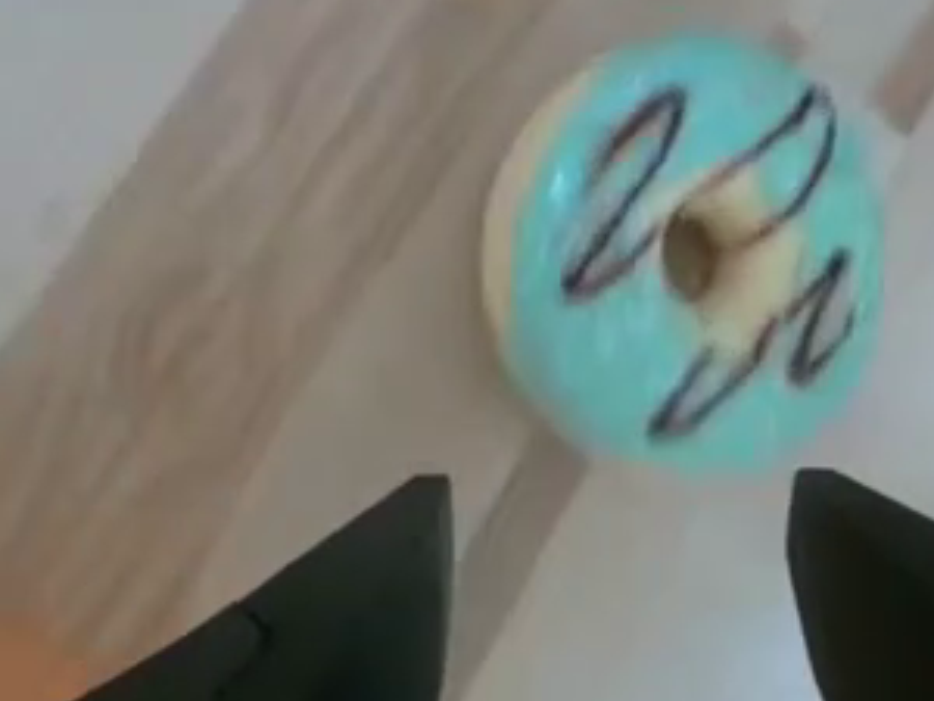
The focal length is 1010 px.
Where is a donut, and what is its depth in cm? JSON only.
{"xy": [683, 213], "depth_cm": 18.8}
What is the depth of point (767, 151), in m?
0.187
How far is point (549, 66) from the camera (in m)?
0.199
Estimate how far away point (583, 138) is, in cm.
17.2
